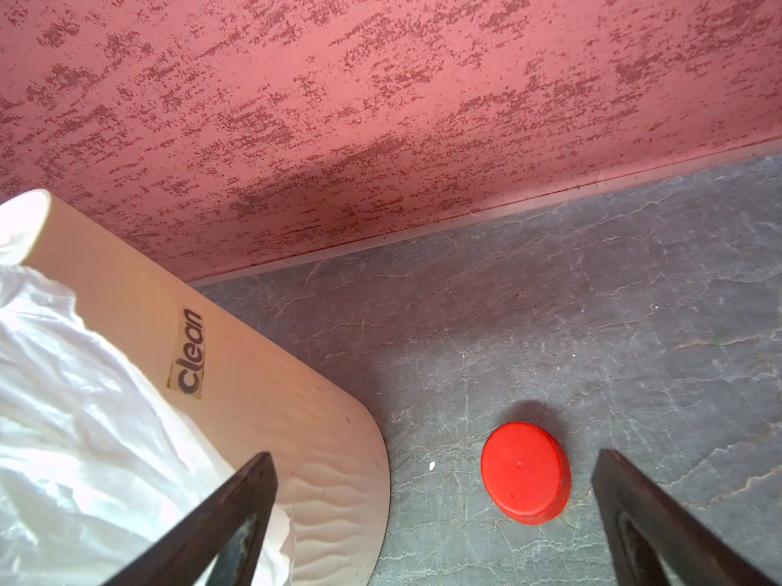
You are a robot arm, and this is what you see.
### Is the loose red cap at x=524, y=471 neither left of the centre nor in the exact middle of the photo?
Yes

### Which border of the image, right or left, is nearer to the loose red cap at x=524, y=471?
Right

